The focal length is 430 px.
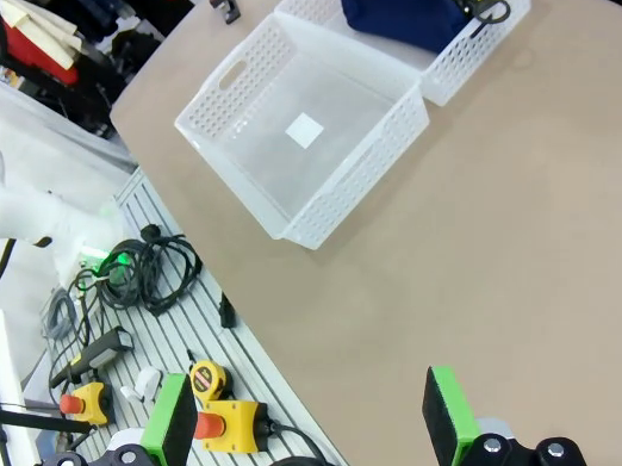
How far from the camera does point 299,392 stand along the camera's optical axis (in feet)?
1.401

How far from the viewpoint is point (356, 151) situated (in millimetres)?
403

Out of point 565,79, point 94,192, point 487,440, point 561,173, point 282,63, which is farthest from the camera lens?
point 94,192

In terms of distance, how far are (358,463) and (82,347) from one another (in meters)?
0.716

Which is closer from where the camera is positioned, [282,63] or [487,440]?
[487,440]

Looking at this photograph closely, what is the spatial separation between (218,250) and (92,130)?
2.256 m

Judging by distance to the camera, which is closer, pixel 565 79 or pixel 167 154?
pixel 565 79

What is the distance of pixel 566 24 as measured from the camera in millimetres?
409

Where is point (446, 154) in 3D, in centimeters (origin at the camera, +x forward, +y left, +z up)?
(43.6, -14.2, 8.3)

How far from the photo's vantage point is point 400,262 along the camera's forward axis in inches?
16.57

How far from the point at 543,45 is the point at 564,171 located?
0.542 feet

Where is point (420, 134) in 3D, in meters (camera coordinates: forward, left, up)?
(0.460, -0.120, 0.110)

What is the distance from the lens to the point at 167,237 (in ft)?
2.616

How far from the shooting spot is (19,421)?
1.746 ft

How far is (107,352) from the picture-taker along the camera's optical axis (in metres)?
0.756

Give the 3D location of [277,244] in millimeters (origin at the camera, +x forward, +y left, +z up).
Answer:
(508, 40, -14)

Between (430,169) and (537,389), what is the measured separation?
0.242 m

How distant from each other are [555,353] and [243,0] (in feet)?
2.610

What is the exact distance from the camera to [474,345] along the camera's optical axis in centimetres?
35.6

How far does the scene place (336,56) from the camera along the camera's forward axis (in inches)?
20.39

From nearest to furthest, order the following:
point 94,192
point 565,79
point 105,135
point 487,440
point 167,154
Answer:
1. point 487,440
2. point 565,79
3. point 167,154
4. point 94,192
5. point 105,135

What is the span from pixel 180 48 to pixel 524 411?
864 millimetres

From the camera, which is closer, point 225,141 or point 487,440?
point 487,440
